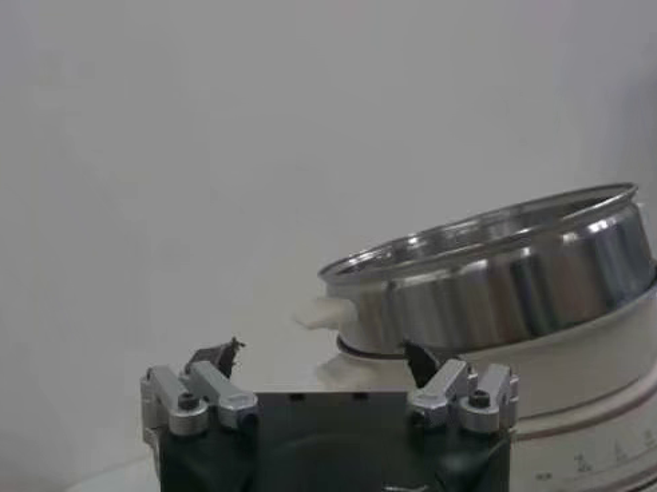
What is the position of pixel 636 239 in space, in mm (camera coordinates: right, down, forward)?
(220, -4, 329)

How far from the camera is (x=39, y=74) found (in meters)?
0.624

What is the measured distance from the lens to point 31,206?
633mm

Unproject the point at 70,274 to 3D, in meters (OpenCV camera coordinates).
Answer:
(-0.399, 0.044, 0.651)

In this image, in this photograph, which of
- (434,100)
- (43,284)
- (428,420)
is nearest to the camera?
(428,420)

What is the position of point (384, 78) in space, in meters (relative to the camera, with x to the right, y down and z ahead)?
(0.092, -0.278, 0.738)

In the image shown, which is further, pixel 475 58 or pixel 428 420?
pixel 475 58

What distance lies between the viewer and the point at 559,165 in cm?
81.1

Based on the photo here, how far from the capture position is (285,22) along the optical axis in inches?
27.53

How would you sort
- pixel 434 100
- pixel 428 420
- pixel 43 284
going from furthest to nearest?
pixel 434 100, pixel 43 284, pixel 428 420

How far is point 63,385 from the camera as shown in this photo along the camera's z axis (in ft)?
2.157

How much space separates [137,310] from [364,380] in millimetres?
450

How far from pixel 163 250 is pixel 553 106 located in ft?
2.351

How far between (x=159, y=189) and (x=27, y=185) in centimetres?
19.5

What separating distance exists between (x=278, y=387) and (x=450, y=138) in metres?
0.508

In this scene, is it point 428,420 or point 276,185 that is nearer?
point 428,420

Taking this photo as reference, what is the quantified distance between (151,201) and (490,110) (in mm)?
589

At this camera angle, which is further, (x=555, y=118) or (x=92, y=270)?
(x=555, y=118)

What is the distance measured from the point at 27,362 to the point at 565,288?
0.729 m

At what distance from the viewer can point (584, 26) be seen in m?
0.815

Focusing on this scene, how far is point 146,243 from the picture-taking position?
67.2cm

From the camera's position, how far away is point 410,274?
1.078 ft

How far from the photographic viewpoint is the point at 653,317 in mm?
340
